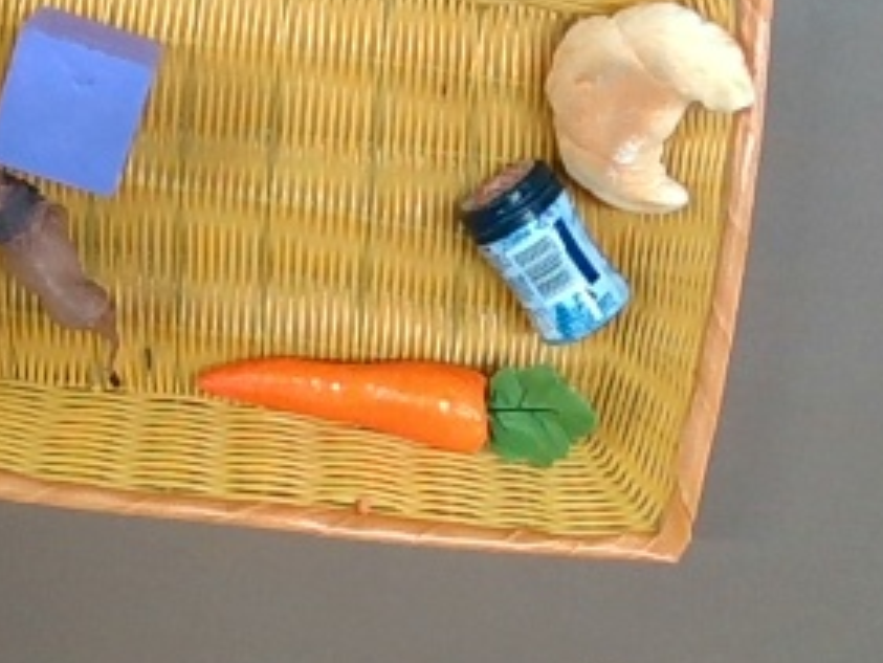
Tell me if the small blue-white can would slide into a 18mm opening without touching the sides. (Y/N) N
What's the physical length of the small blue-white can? roughly 84mm
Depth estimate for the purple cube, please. roughly 521mm
